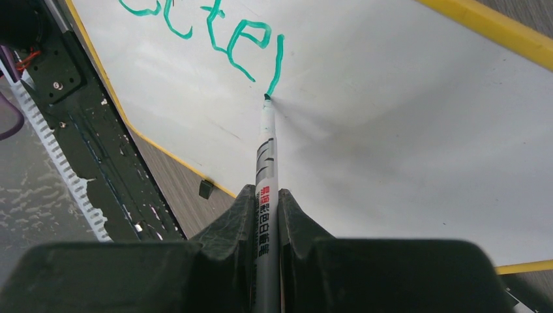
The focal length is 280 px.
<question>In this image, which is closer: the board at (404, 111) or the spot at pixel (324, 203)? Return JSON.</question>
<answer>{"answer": "board at (404, 111)"}</answer>
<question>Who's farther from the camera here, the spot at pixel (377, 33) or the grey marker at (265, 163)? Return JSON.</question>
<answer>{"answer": "grey marker at (265, 163)"}</answer>
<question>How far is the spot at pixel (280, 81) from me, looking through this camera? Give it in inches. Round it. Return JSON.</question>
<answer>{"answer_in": 6}</answer>
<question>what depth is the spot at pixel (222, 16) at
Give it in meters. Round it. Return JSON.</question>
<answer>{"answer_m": 0.14}</answer>
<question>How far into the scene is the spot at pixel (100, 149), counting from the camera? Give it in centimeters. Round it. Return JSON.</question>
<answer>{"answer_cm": 39}</answer>
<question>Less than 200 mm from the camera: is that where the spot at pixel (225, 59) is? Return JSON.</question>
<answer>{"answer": true}</answer>
